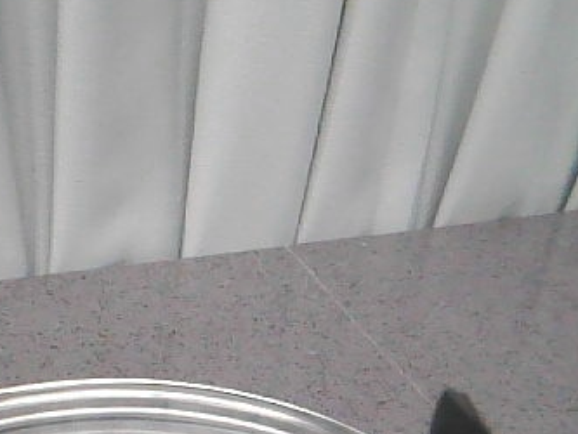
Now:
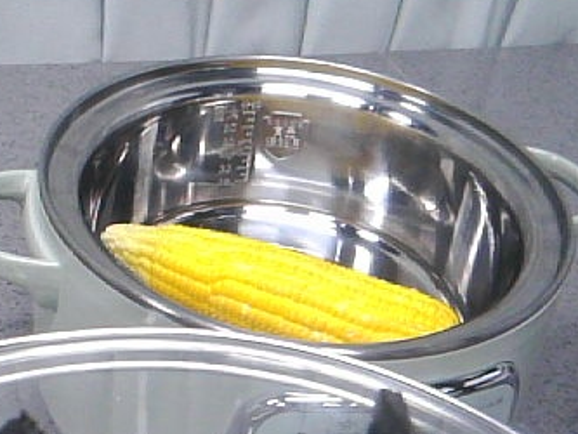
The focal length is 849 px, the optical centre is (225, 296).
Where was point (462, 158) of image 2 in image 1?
out of view
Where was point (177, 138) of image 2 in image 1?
out of view
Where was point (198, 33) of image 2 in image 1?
[37, 244]
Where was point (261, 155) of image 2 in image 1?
out of view
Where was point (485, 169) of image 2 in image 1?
out of view
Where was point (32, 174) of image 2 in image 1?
out of view
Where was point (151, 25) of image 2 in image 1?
out of view
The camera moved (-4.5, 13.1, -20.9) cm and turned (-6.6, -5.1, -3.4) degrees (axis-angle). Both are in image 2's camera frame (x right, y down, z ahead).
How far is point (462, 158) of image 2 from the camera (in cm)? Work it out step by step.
Match in image 1: out of view, so can't triangulate
Depth by eye ≈ 43.3 cm
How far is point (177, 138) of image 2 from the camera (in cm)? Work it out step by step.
Match in image 1: out of view, so can't triangulate
Depth by eye ≈ 44.3 cm
